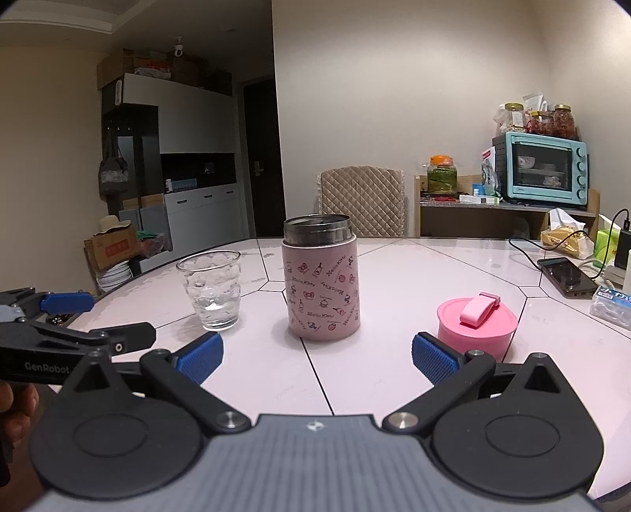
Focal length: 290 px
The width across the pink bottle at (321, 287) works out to 81mm.
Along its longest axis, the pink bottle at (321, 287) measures 154mm.
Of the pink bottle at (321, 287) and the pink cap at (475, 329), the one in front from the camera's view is the pink cap.
